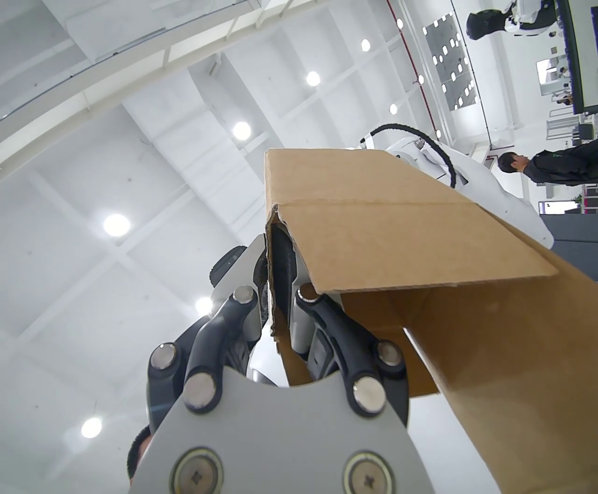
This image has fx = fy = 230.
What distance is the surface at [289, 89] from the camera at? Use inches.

197.3 in.

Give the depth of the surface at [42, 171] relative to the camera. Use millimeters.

3168 mm.

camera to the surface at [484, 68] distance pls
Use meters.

5.289 m.

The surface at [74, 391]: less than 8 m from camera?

Yes.

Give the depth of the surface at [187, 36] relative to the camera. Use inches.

137.0 in.

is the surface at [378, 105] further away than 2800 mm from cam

Yes.

